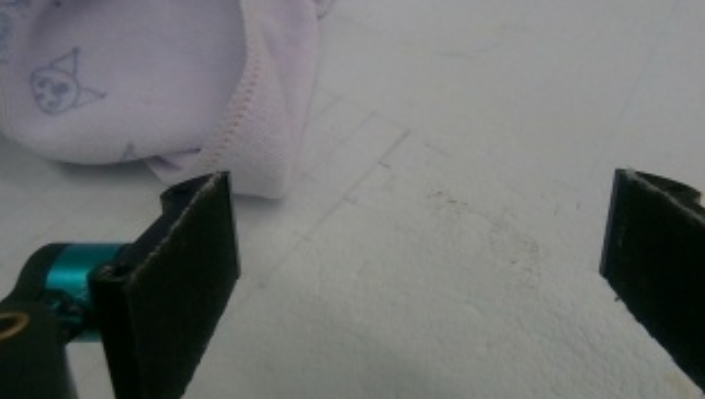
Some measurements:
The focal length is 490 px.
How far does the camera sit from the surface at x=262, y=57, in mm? Somewhere near 170 mm.
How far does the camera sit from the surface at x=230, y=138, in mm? Somewhere near 169 mm.
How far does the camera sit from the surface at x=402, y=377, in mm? Somewhere near 148 mm.
